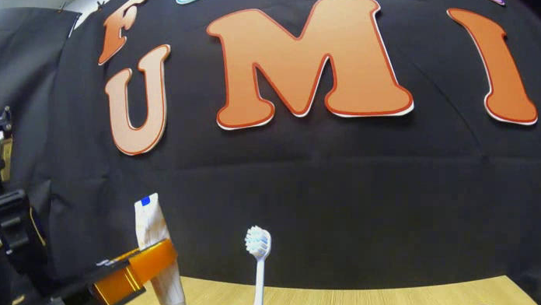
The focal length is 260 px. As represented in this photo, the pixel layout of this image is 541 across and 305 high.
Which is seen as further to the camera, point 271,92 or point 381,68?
point 271,92

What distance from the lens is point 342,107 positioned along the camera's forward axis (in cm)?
40.7

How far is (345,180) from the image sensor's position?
1.362ft

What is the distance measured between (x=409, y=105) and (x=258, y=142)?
283mm

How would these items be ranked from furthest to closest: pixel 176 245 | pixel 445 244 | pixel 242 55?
pixel 176 245, pixel 242 55, pixel 445 244

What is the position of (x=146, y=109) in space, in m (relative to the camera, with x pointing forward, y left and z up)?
(0.583, 0.311, 0.142)

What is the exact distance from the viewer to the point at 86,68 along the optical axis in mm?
692

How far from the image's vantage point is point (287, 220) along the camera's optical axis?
1.499 ft

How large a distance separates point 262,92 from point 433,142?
0.32 meters

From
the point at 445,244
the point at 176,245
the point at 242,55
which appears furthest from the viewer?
the point at 176,245

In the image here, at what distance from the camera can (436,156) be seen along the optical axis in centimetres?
35.3

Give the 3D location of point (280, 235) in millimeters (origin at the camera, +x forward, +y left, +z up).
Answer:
(462, -22, -182)

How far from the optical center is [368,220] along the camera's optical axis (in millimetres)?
402

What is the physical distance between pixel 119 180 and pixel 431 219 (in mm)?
776

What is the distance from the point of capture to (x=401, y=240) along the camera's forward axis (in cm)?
38.0

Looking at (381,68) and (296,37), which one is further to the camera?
(296,37)

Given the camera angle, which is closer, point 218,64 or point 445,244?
point 445,244

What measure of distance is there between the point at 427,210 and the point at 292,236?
0.26m

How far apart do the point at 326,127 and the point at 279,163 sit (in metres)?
0.11

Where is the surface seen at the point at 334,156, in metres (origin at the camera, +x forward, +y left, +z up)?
(0.421, -0.110, -0.004)

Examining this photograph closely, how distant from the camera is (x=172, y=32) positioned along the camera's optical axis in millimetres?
546

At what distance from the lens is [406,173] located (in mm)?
375

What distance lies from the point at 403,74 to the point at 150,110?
56.0 centimetres
